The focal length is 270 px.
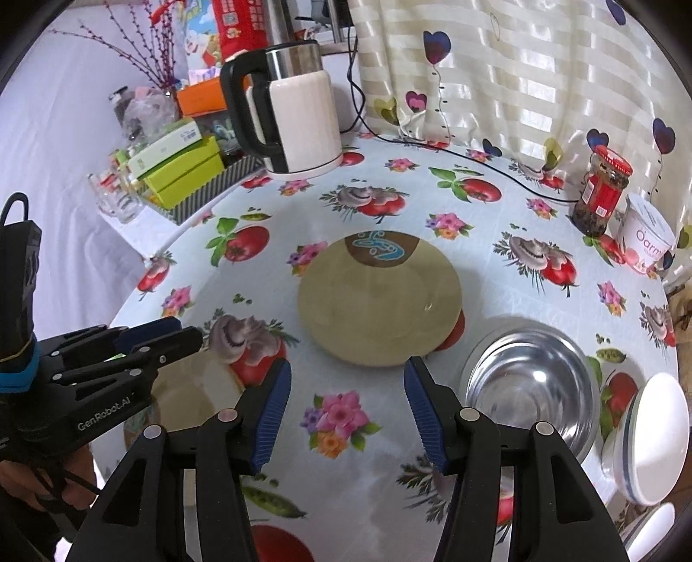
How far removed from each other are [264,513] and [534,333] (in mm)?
250

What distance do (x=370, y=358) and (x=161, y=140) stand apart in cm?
48.2

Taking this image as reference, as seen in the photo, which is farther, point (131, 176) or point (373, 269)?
point (131, 176)

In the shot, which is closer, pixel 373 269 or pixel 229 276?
pixel 373 269

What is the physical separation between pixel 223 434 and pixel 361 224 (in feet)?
0.946

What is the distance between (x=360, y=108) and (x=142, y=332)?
53.6cm

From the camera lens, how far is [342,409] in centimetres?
19.3

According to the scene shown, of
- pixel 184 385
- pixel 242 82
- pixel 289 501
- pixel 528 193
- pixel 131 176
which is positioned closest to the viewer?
pixel 289 501

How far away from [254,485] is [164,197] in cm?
47.3

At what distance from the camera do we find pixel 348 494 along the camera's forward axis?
0.499 feet

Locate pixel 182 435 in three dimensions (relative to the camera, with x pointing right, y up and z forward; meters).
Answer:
(-0.052, -0.045, 0.064)

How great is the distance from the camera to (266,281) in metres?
0.282

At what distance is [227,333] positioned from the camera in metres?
0.248

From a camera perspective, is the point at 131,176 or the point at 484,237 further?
the point at 131,176

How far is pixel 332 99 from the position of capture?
1.140 ft

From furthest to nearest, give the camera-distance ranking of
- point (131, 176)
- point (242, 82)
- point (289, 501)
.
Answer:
point (131, 176), point (242, 82), point (289, 501)

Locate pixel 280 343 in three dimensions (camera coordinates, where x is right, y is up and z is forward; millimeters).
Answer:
(-59, -45, 235)

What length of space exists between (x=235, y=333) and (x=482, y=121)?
1.650ft

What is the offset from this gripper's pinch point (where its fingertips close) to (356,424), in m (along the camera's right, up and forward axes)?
(0.008, -0.062, 0.055)

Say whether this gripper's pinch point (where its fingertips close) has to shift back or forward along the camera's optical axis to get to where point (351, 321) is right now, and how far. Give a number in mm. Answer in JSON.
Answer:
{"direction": "forward", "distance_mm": 102}

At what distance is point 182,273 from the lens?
315 millimetres

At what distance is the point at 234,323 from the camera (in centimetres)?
25.5

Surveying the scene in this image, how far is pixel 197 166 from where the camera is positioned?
40.0 cm

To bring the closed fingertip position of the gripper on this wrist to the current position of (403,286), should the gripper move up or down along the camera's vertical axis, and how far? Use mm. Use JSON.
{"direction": "up", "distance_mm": 43}

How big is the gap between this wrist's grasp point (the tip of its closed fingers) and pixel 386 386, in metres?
0.085

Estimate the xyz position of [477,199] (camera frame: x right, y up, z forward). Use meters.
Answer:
(0.188, 0.135, 0.329)

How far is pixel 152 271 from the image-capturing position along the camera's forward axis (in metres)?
0.326
